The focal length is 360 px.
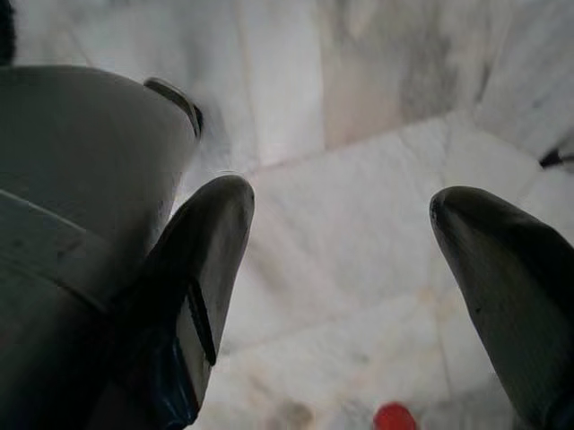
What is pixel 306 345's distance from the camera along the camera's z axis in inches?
28.25

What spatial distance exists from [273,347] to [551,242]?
2.272 ft

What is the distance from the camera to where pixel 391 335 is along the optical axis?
0.748 metres

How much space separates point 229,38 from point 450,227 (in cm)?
47.5

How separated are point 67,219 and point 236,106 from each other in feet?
1.516

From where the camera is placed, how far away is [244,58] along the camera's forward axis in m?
0.498

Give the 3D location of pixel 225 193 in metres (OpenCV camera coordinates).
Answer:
(-0.015, -0.004, 0.086)

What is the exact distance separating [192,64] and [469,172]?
478mm

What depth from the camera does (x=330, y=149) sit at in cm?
56.2

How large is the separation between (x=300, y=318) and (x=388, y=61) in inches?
18.55

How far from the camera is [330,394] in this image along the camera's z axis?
0.786 metres

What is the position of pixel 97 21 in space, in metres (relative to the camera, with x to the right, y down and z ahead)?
(-0.239, -0.238, 0.449)

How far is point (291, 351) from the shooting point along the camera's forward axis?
0.718m

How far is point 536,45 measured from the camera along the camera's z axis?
0.559 metres

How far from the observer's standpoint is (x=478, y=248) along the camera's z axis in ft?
0.263

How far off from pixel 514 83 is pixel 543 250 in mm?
632

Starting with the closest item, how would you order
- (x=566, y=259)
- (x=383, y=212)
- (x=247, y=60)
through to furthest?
(x=566, y=259) → (x=247, y=60) → (x=383, y=212)

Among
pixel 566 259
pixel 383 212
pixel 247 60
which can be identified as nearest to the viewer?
pixel 566 259

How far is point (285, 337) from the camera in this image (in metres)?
0.699

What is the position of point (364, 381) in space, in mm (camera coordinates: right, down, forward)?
(169, 376, 787)

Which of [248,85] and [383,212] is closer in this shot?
[248,85]

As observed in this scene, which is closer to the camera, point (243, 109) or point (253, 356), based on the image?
point (243, 109)
